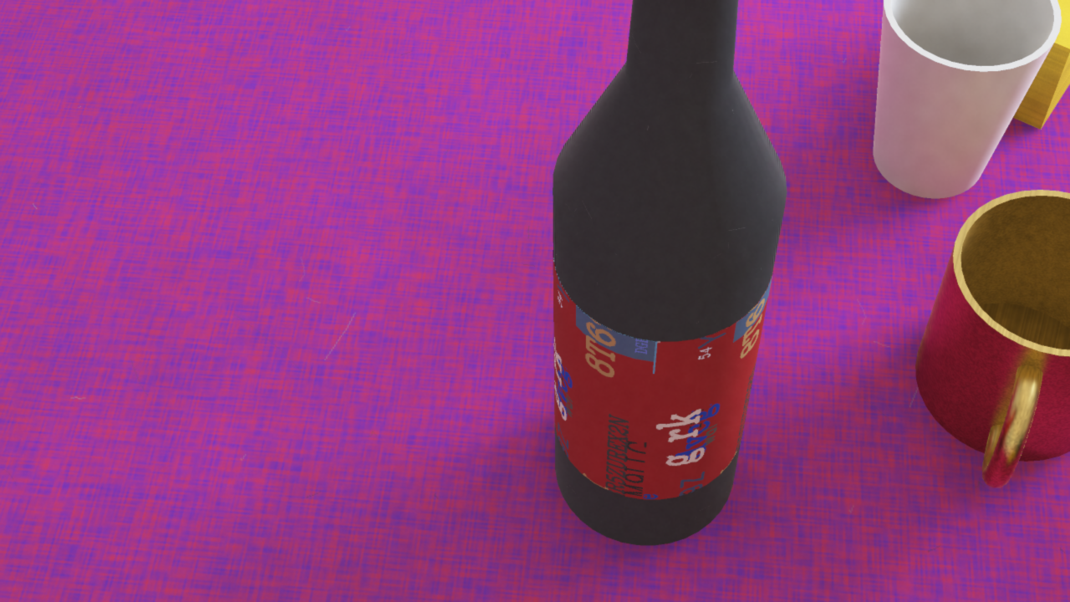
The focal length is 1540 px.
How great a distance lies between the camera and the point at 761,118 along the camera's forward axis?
0.764m

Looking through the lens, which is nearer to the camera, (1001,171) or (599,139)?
(599,139)

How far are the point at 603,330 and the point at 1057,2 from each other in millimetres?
292

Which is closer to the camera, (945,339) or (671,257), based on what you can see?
(671,257)

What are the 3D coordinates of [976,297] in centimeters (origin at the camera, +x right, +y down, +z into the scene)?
(19.7, -0.2, 68.6)

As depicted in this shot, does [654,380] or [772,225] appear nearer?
[772,225]

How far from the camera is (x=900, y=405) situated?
0.667 m

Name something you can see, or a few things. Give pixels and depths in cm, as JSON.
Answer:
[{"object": "cup", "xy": [947, 99], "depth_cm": 66.7}]

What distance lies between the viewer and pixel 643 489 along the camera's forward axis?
0.591 metres

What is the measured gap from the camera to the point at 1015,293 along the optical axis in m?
0.685

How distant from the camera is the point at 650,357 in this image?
1.693 feet

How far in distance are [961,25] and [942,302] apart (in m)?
0.160

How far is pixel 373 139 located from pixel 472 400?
161 mm

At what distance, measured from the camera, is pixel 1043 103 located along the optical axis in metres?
0.744

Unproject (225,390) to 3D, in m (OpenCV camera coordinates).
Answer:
(-0.136, 0.040, 0.676)

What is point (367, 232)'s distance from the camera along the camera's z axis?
28.59 inches

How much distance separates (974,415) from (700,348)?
0.591 ft

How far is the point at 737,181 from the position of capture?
1.536ft
